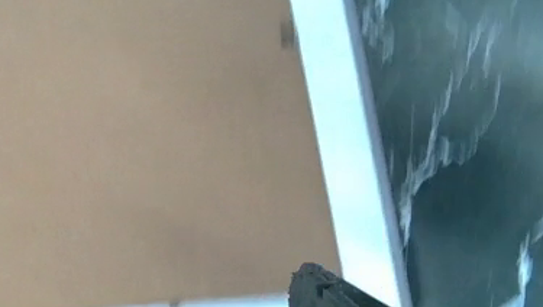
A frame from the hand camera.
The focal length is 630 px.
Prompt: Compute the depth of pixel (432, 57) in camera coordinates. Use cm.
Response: Approx. 25.0 centimetres.

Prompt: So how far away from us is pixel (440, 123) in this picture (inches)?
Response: Approx. 9.9 inches.

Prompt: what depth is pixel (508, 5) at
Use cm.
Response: Approx. 24.3 centimetres.

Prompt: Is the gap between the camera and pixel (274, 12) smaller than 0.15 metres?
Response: No.

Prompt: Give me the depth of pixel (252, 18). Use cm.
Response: Approx. 25.8 centimetres.

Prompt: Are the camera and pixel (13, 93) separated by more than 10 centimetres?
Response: Yes.

